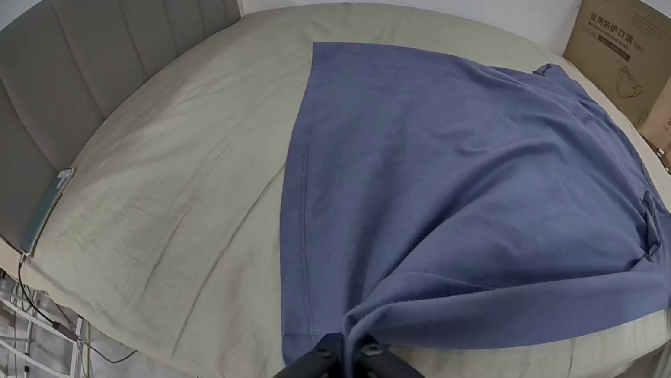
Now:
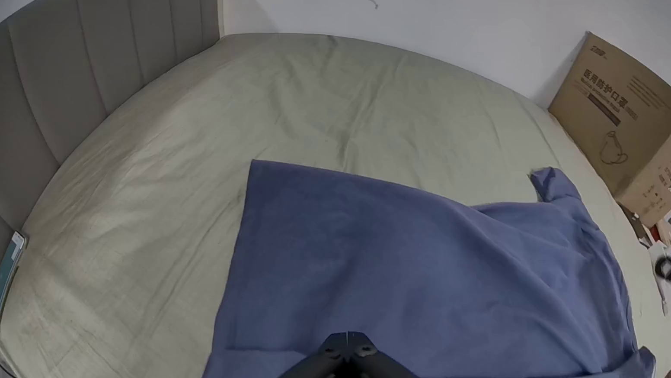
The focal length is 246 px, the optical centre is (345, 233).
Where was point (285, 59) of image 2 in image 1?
[308, 19]
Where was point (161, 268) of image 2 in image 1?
[219, 136]
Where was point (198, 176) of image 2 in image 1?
[249, 83]
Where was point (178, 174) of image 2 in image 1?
[230, 86]
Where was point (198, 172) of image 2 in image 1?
[248, 82]
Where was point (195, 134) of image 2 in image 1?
[241, 65]
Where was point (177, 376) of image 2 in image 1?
[227, 204]
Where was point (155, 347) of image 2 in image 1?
[208, 187]
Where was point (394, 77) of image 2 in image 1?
[409, 23]
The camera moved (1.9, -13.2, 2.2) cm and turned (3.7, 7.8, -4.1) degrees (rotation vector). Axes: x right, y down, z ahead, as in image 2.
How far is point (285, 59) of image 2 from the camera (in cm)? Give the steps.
Match in image 1: (308, 19)
Lens distortion: too large to triangulate
Estimated depth ≈ 51.3 cm
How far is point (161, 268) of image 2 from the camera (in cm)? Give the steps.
Match in image 1: (219, 136)
Lens distortion: too large to triangulate
Estimated depth ≈ 19.0 cm
